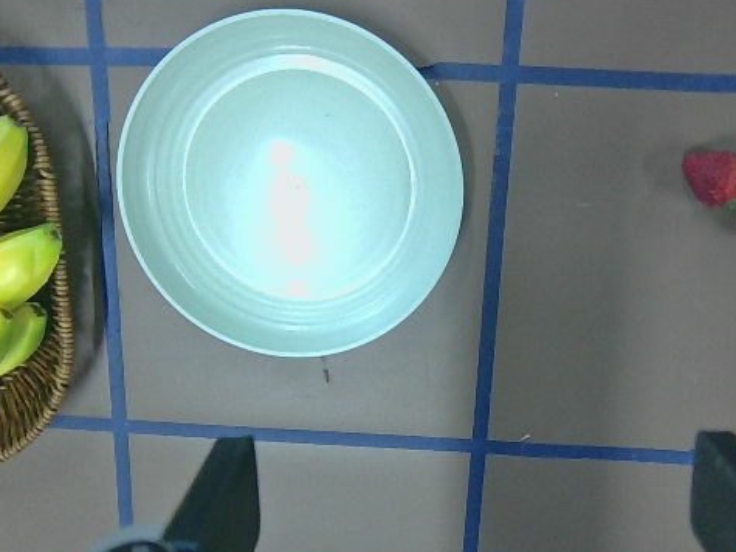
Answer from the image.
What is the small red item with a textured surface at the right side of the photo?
A strawberry

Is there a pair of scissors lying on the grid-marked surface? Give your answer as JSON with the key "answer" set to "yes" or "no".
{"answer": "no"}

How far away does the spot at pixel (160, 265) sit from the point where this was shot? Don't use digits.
forty-four centimetres

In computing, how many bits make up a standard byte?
Eight bits

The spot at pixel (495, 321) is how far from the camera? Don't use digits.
forty-five centimetres

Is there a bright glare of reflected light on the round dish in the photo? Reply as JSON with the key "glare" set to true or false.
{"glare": true}

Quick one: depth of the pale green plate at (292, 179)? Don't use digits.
forty-three centimetres

